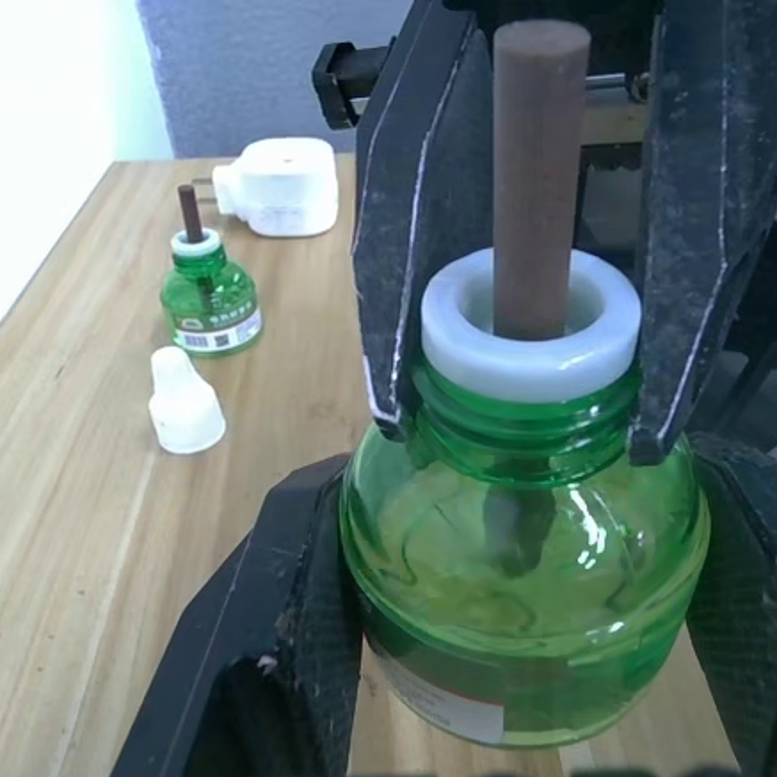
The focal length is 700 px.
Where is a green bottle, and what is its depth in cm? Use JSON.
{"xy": [534, 649], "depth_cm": 7.2}
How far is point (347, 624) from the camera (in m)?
0.079
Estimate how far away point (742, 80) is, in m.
0.074
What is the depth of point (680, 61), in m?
0.076
